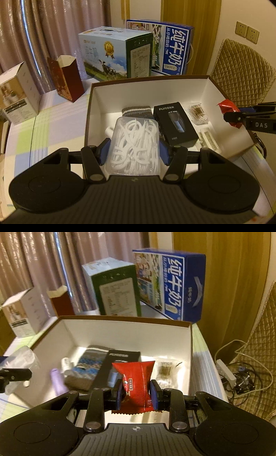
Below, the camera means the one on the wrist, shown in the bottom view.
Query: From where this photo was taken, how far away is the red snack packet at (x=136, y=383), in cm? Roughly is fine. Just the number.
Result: 13
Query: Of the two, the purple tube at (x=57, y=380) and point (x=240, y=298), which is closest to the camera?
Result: purple tube at (x=57, y=380)
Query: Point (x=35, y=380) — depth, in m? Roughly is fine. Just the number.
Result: 0.29
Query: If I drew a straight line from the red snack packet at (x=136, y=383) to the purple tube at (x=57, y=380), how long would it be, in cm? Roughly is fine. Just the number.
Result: 28
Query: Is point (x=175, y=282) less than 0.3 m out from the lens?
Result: No.
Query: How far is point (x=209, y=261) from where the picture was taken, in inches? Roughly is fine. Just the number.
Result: 18
